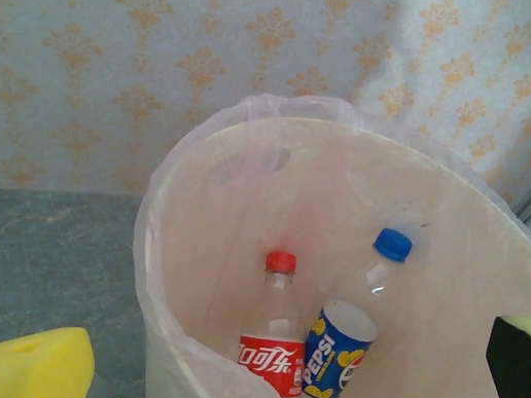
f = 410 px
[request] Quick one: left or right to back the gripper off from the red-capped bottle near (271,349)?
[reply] right
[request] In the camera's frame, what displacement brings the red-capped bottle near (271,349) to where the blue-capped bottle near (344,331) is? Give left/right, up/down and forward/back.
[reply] right by 65 millimeters, up by 12 millimeters, forward by 10 millimeters
